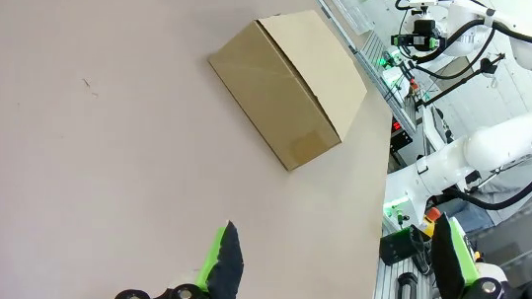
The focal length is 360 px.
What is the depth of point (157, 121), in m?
0.322
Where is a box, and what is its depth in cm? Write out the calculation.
Position in the image: (285, 67)
Edges: (252, 22), (339, 142)
Span in pixels = √((339 − 252)² + (142 − 22)²) = 148 px
True span ≈ 17.3 cm
Depth = focal length × true span / span in pixels = 360 × 17.3 / 148 = 42.1 cm
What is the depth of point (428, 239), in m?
1.088
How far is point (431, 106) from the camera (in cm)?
271.2
